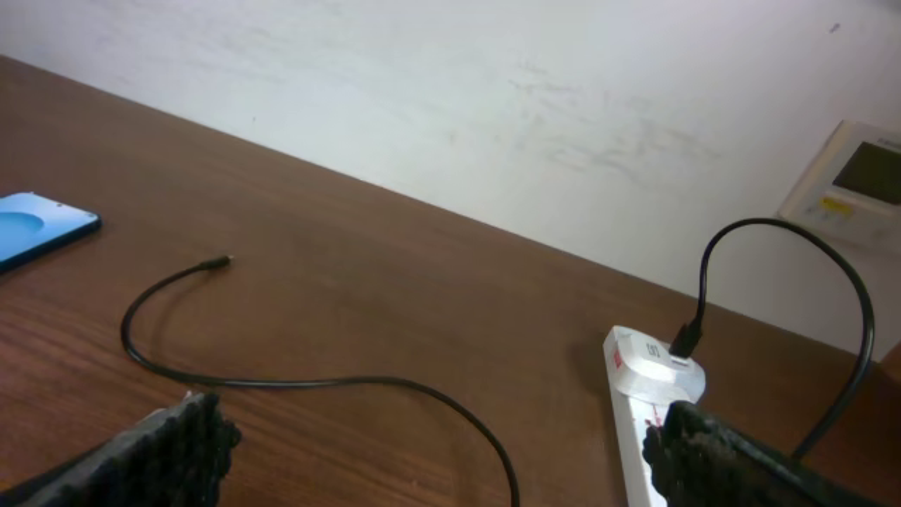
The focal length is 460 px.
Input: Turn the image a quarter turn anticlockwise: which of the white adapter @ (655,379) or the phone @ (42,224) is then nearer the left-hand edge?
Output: the phone
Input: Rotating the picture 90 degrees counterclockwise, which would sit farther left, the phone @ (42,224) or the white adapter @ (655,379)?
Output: the phone
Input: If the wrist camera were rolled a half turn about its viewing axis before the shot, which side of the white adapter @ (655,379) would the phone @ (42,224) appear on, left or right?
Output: right
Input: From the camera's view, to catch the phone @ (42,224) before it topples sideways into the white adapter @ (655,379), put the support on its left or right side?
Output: right
